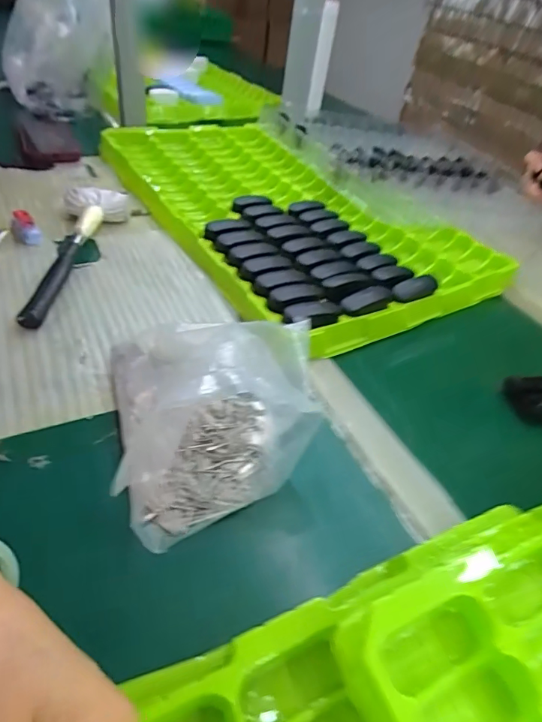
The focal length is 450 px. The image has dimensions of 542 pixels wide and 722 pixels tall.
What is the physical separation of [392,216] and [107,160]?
45.7 cm

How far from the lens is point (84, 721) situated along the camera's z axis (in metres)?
0.15

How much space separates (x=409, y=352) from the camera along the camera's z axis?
493 mm

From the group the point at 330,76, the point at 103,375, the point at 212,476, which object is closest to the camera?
the point at 212,476

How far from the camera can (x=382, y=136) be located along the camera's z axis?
921mm

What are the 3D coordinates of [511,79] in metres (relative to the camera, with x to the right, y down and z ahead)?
(0.578, -0.676, 1.078)

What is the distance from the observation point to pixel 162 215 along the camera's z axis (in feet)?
1.97

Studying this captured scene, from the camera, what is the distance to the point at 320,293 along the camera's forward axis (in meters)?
0.49

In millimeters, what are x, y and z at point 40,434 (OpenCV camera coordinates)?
(-180, 57, 350)

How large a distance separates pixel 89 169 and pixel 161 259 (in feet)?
0.95

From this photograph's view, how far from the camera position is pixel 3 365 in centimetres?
40.2

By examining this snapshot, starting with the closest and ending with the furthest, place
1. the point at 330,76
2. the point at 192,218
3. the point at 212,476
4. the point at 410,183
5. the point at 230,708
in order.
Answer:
the point at 230,708 → the point at 212,476 → the point at 192,218 → the point at 410,183 → the point at 330,76

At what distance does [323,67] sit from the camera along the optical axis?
913 millimetres

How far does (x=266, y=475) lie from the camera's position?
34.0 cm

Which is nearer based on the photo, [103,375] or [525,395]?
[103,375]

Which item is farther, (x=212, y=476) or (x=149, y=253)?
(x=149, y=253)

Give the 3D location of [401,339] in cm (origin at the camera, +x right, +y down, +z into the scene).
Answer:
(14.9, -2.4, 51.2)

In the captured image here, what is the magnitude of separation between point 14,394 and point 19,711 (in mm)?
281

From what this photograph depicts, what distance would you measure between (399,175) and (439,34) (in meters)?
0.86

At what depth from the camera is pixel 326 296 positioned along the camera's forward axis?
1.581 feet

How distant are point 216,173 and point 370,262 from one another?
1.113 ft

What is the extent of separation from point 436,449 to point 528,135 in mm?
1100
